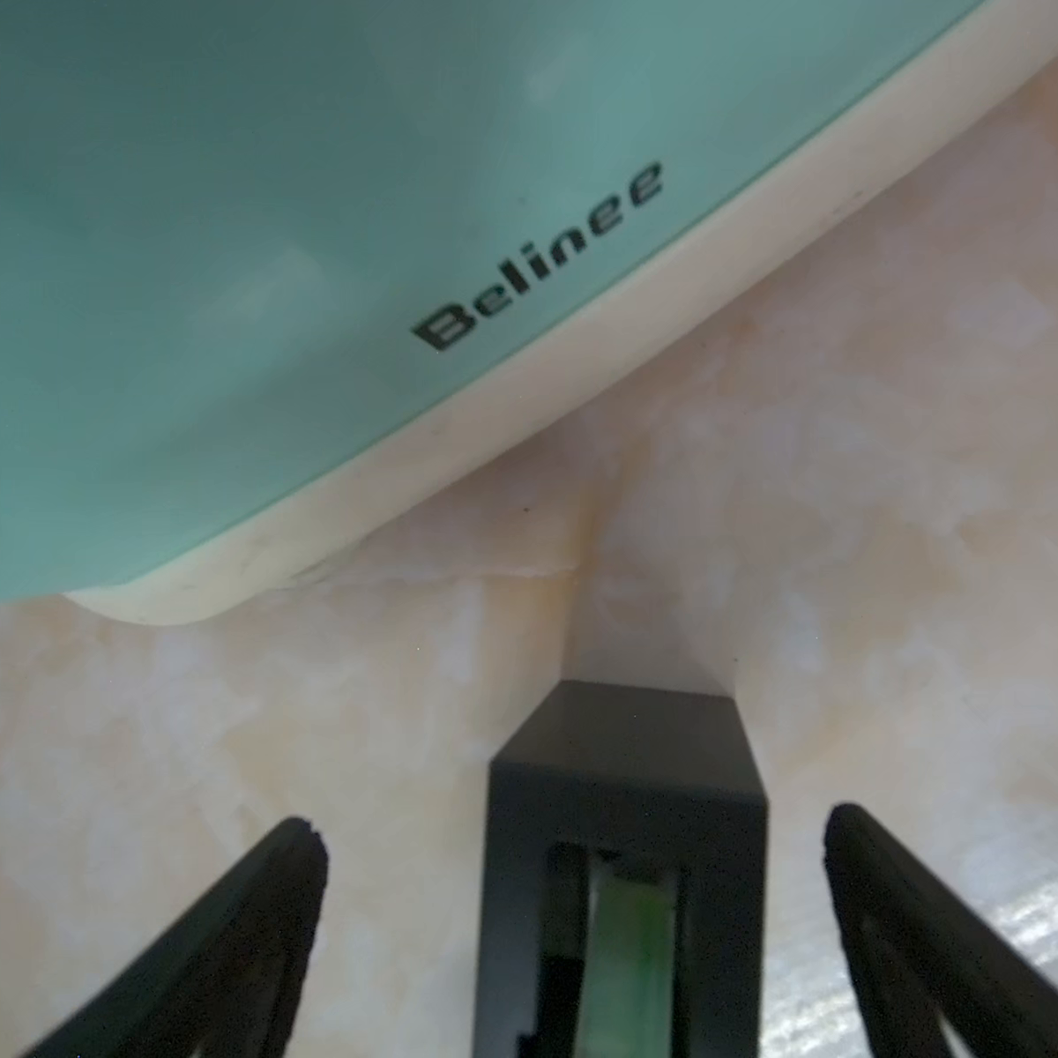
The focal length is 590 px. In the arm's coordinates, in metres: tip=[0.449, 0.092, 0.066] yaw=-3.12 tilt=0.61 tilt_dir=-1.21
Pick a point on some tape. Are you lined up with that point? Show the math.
Tape: at (626, 786)
Going straight down, the gripper lands at: (575, 847)
Offset right in the image ≈ 0.008 m
Offset up in the image ≈ 0.011 m
Image right, in the arm's axes = (cos(yaw), sin(yaw)) = (cos(-3.12), sin(-3.12)) = (-1.000, -0.022)
Image up, in the arm's axes = (-sin(yaw), cos(yaw)) = (0.022, -1.000)
Move = offset right × image right + offset up × image up = 0.008 × (-1.000, -0.022) + 0.011 × (0.022, -1.000) = (-0.008, -0.011) m
New position = tip + move = (0.449, 0.092) + (-0.008, -0.011) = (0.441, 0.081) m
Distance to move = √((-0.008)² + (-0.011)²) = 0.014 m
Lined up (within 0.02 m)? 0.014 < 0.02, so yes
